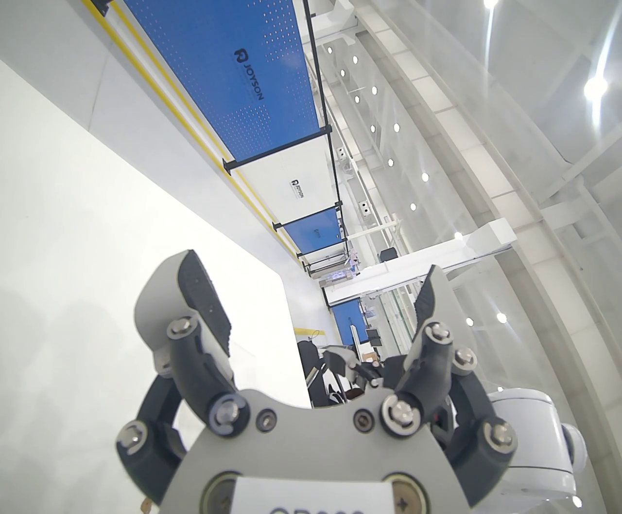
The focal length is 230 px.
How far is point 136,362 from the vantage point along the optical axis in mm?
210

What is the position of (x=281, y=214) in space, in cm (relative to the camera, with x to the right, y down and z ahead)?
(-53.3, -65.3, 355.1)

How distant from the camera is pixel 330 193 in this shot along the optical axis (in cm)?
341.8

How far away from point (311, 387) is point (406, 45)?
6287mm

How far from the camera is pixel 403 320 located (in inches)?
223.87

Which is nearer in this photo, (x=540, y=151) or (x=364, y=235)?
(x=540, y=151)

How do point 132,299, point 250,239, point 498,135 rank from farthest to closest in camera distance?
point 498,135, point 250,239, point 132,299

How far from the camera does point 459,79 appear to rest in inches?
151.56

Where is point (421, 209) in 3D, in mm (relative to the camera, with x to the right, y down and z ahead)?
(2519, -1138, 5540)

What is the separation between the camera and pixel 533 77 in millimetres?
2799

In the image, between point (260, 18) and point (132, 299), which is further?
point (260, 18)

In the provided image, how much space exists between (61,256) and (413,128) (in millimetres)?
5923

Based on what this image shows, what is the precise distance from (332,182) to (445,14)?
3.566m

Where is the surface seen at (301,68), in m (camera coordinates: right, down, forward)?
(-0.125, -1.497, 1.792)

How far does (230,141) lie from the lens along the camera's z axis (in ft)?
7.362

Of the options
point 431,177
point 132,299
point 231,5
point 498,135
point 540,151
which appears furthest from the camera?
point 431,177

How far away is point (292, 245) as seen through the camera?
4.361m

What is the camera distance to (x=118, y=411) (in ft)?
0.587

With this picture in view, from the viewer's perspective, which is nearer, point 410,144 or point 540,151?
point 540,151

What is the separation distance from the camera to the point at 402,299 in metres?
5.808

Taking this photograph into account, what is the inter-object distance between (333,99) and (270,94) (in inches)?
207.21

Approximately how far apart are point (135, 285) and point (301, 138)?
2489 mm

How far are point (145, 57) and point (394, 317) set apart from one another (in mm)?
5996
